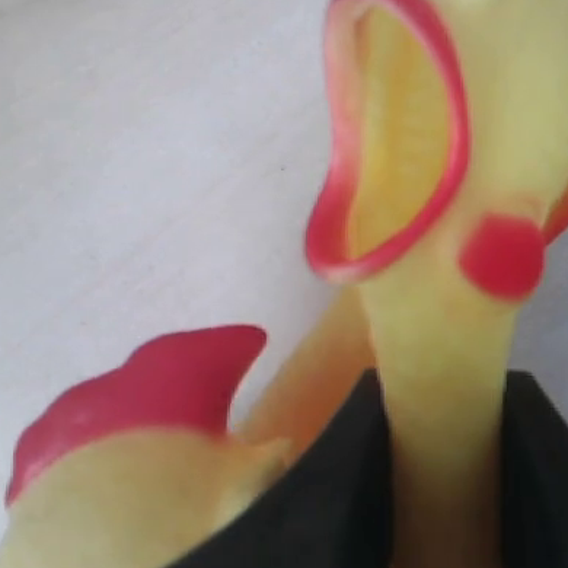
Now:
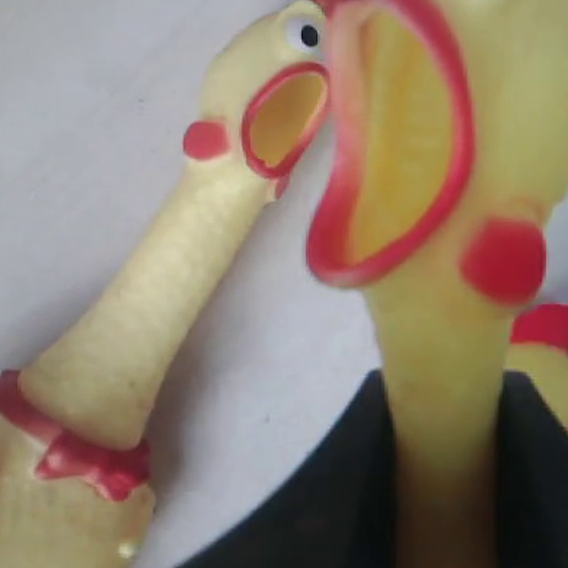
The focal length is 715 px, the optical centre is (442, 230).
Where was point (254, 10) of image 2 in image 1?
hidden
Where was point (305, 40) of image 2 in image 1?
hidden
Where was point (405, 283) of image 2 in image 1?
moved
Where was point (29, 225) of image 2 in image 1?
[126, 323]
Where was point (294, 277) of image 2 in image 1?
hidden
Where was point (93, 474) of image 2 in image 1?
out of view
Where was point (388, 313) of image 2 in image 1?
moved
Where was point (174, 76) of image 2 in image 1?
[326, 130]
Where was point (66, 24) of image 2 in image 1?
[194, 57]
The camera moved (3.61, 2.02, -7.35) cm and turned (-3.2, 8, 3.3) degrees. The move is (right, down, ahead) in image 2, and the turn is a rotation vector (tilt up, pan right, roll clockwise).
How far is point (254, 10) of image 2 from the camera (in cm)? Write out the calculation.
Same point in image 1: hidden, so can't triangulate
Depth by eye ≈ 24.8 cm
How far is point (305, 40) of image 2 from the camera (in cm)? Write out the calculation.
Same point in image 1: hidden, so can't triangulate
Depth by eye ≈ 20.6 cm
